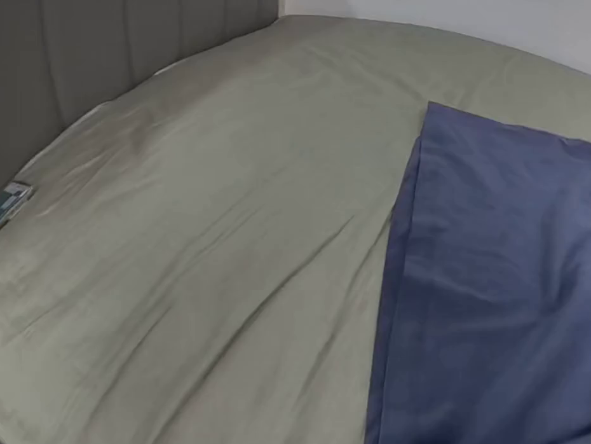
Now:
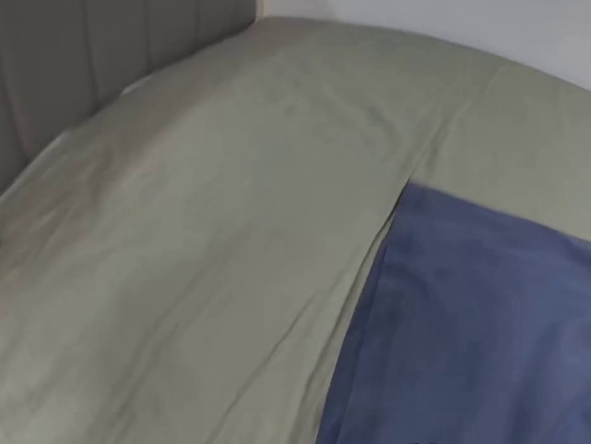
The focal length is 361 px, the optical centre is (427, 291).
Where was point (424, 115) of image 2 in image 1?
[448, 87]
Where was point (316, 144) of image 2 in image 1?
[351, 104]
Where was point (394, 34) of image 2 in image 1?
[411, 28]
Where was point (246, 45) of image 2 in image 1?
[272, 36]
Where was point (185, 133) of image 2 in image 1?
[225, 97]
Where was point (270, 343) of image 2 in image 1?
[316, 243]
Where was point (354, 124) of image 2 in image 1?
[384, 91]
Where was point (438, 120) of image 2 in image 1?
[461, 91]
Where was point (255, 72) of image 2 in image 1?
[285, 54]
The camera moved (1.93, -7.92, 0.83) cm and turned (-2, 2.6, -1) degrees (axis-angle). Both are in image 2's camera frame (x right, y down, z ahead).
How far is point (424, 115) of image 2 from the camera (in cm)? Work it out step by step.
Match in image 1: (448, 87)
Lens distortion: too large to triangulate
Depth ≈ 48.7 cm
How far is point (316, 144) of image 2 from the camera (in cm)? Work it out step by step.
Match in image 1: (351, 104)
Lens distortion: too large to triangulate
Depth ≈ 38.7 cm
